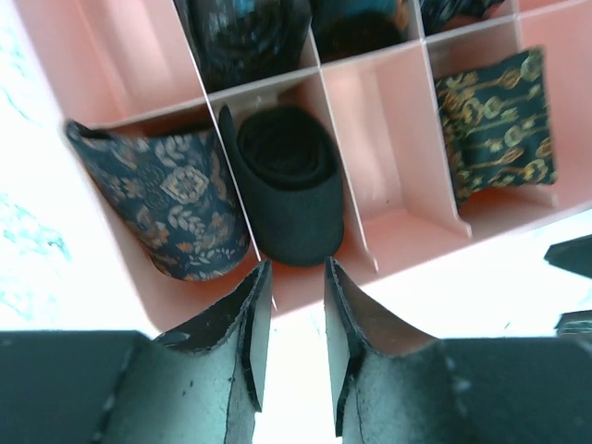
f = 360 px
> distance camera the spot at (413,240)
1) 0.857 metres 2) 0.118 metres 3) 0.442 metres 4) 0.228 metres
4)
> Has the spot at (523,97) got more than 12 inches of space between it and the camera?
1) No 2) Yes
1)
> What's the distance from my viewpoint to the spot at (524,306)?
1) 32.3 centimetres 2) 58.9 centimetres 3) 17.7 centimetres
1)
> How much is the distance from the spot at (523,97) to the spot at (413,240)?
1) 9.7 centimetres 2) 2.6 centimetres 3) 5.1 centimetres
1)
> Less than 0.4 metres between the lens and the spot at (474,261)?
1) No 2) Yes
2)
